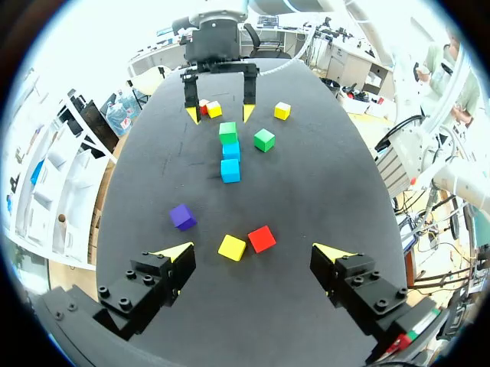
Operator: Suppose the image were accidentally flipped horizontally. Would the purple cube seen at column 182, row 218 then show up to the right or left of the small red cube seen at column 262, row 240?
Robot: Right
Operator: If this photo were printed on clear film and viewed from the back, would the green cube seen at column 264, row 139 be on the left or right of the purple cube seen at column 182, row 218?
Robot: Left
